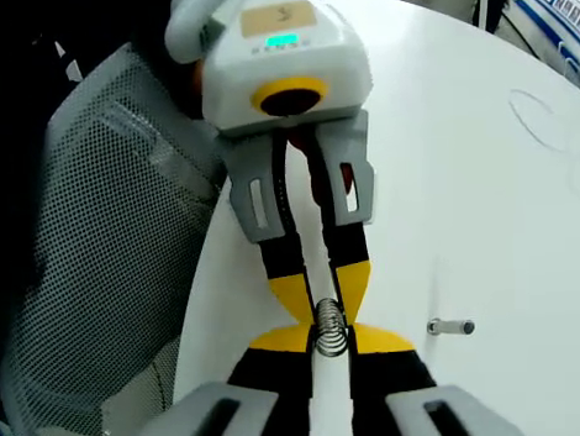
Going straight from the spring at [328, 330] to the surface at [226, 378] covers 14.2 cm.
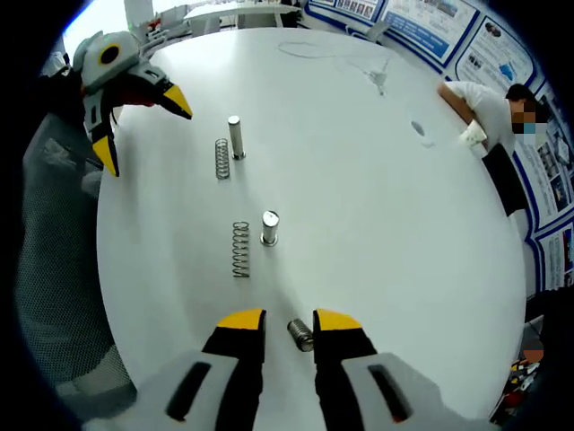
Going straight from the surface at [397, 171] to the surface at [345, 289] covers 18.9 cm.
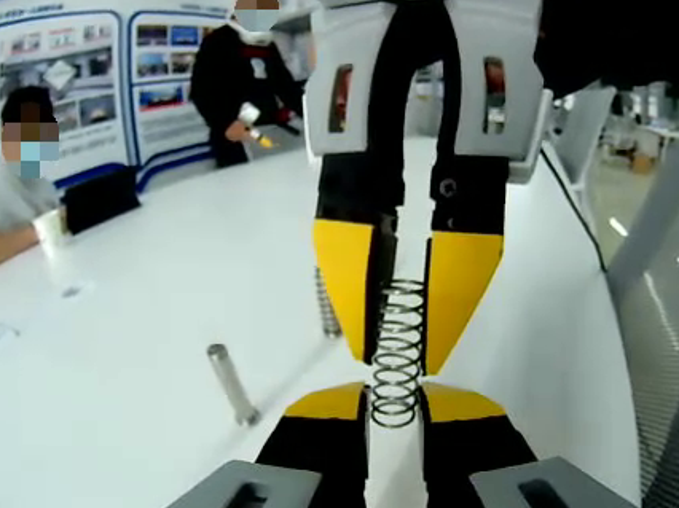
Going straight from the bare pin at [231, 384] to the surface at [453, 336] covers 13.1 cm.
